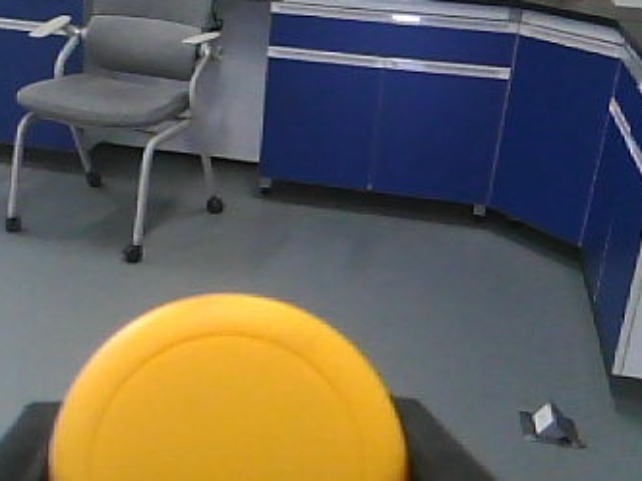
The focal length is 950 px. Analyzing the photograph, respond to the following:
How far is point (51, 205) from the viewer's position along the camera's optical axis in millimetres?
3174

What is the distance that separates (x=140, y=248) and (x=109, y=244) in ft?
0.447

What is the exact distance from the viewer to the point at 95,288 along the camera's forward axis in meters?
2.587

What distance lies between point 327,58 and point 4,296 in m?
1.367

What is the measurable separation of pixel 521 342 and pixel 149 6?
1.599 m

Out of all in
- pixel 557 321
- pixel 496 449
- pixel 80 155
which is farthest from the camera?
pixel 80 155

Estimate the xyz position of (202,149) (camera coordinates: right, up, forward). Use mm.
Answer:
(-458, 352, 3672)

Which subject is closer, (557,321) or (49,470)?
(49,470)

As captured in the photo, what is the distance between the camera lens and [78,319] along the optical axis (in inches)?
94.79

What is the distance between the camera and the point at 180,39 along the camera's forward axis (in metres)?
3.052

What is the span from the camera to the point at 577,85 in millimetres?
2962

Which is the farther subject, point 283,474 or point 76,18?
point 76,18

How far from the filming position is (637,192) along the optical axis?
234.3 cm

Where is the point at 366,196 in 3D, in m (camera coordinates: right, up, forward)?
(0.165, 0.164, 3.552)

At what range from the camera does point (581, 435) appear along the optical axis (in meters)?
2.168

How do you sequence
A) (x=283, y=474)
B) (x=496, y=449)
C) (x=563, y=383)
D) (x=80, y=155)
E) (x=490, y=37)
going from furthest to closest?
(x=80, y=155) > (x=490, y=37) > (x=563, y=383) > (x=496, y=449) > (x=283, y=474)

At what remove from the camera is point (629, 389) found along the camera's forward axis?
238.4cm

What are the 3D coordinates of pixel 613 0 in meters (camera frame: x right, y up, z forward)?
(0.914, 0.757, 3.144)

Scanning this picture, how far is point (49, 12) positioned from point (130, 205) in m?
0.766

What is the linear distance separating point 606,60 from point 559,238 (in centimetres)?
57.1

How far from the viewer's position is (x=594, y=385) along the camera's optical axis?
93.56 inches

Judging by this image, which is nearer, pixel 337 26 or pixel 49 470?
pixel 49 470

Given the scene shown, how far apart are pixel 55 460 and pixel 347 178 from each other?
329.9 cm
